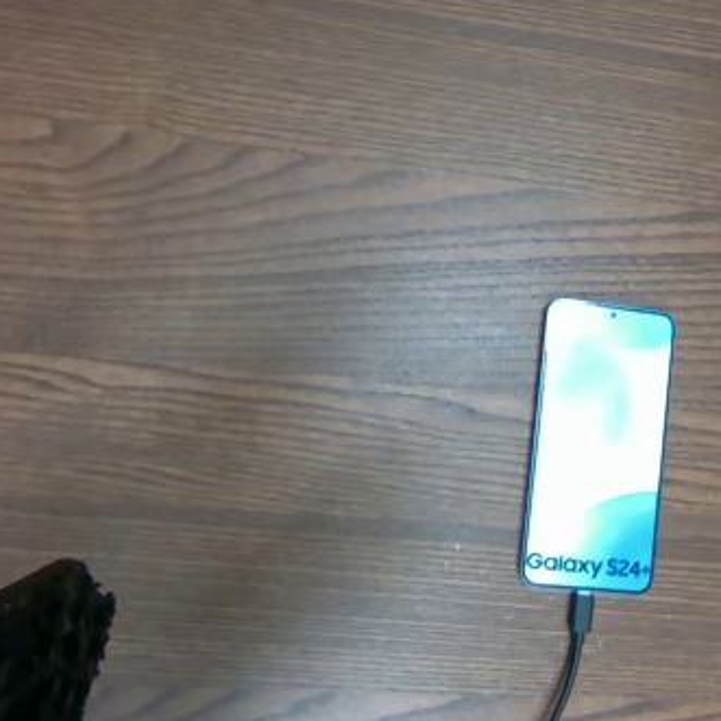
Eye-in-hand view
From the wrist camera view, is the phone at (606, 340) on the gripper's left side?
nope

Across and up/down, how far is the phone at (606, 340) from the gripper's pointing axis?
right 9.1 cm, down 9.8 cm

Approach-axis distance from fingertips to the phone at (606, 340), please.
29.1 cm

